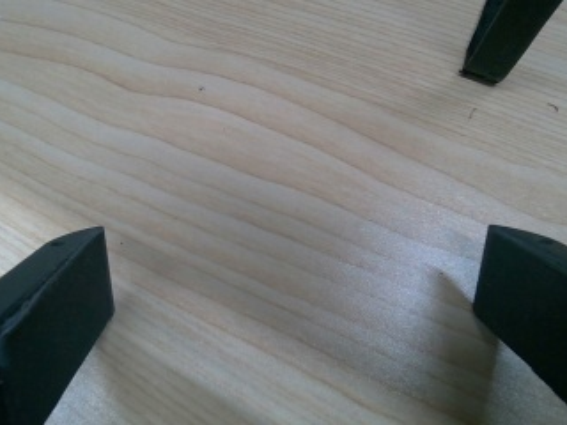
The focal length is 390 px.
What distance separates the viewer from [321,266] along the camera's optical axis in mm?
139

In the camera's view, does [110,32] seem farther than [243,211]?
Yes

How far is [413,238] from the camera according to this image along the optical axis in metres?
0.14

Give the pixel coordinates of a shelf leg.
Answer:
[505,41]

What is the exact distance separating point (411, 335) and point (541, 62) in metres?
0.15

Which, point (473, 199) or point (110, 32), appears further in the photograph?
point (110, 32)

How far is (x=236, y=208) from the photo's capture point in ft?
0.48

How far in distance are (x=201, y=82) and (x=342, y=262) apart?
103 millimetres

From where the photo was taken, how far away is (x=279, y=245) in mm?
142

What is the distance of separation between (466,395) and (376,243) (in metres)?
0.06

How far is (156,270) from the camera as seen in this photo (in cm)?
13.7

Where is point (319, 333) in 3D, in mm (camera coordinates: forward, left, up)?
(130, -12, -41)

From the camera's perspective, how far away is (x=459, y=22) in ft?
0.66

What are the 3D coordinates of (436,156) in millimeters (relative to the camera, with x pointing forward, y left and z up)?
(157, -60, 22)

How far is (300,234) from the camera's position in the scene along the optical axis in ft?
0.47

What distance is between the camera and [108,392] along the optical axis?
0.10m

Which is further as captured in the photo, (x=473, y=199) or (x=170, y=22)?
(x=170, y=22)

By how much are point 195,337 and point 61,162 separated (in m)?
0.09
